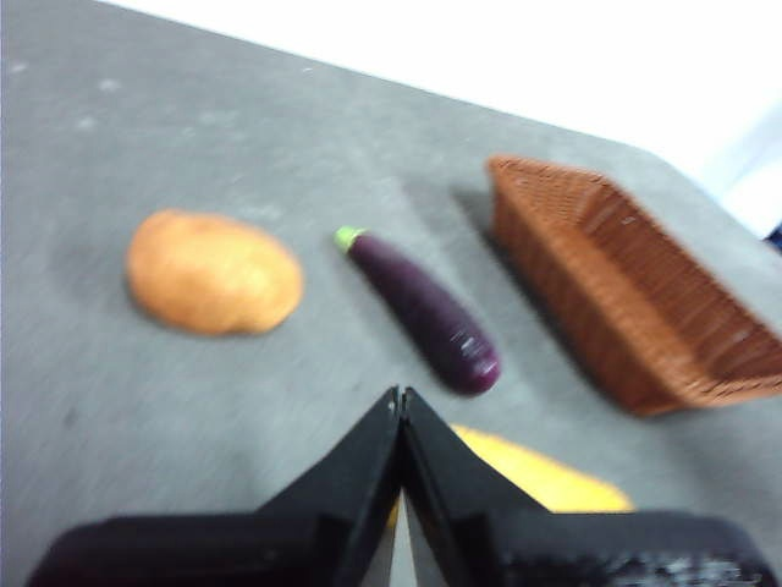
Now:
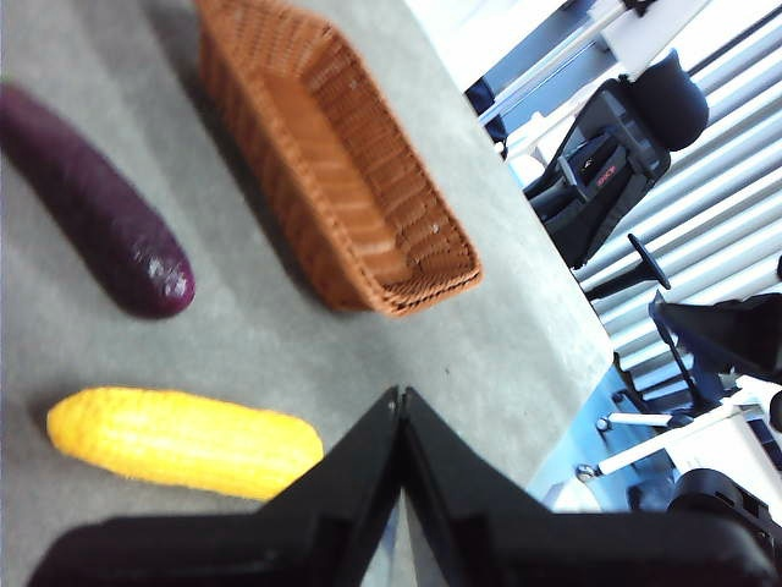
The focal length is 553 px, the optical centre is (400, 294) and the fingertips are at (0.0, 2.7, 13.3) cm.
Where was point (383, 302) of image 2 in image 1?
[684, 386]
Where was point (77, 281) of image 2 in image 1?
[412, 365]
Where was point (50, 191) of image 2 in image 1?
[395, 299]
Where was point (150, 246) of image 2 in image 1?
[464, 331]
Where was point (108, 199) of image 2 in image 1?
[434, 299]
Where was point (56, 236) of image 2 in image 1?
[398, 334]
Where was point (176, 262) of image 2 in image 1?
[484, 346]
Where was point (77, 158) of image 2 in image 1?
[414, 273]
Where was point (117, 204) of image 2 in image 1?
[441, 302]
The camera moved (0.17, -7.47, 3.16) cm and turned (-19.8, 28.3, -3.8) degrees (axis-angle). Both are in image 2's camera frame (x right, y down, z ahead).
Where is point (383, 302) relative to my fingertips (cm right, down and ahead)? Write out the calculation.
Same point in image 1: (684, 386)
Lens distortion: small
Without the rotation = (684, 386) rotated by (19.8, -28.3, 3.8) degrees = (387, 198)
Disparity in y = 198 - 302 = -104 px
Pixels from centre = 198 - 294 = -96 px
Depth = (focal length · move down - pixels from centre · move ahead) / disparity = (553 · (-7.47) - (-96) · 3.16) / (-104) = (-4130.91 - (-303.36)) / (-104) = -3827.55 / (-104) = 36.8 cm
Right of the camera = (x - centre x) · depth / focal length = (383 - 400) · 36.8 / 553 = -1.1 cm
Down from the camera = (y - centre y) · depth / focal length = (302 - 294) · 36.8 / 553 = 0.5 cm
Offset = (right, down, depth) - fingertips = (-1.1, 0.5, 36.8) - (0.0, 2.7, 13.3) = (-1.1, -2.2, 23.5) cm
If I closed now, would that point be between the fingertips? no
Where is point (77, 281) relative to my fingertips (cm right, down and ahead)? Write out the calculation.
Same point in image 1: (412, 365)
Lens distortion: small
Without the rotation = (412, 365) rotated by (19.8, -28.3, 3.8) degrees = (114, 154)
Disparity in y = 154 - 281 = -127 px
Pixels from centre = 154 - 294 = -140 px
Depth = (focal length · move down - pixels from centre · move ahead) / disparity = (553 · (-7.47) - (-140) · 3.16) / (-127) = (-4130.91 - (-442.4)) / (-127) = -3688.51 / (-127) = 29.0 cm
Right of the camera ≈ -16.7 cm
Down from the camera ≈ -0.6 cm
Offset = (right, down, depth) - fingertips = (-16.7, -0.6, 29.0) - (0.0, 2.7, 13.3) = (-16.7, -3.3, 15.7) cm
If I closed now, would that point be between the fingertips? no
